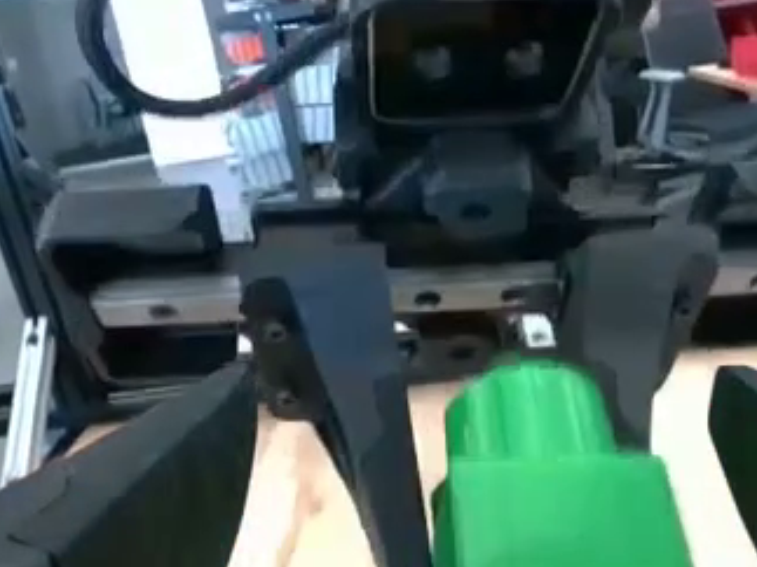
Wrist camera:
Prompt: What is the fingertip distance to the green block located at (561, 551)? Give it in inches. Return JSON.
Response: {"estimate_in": 0.9}

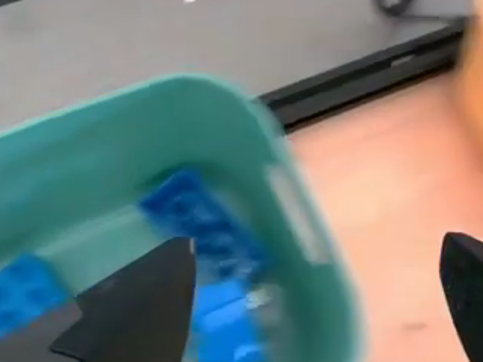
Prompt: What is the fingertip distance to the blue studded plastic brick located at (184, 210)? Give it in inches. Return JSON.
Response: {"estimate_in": 5.9}

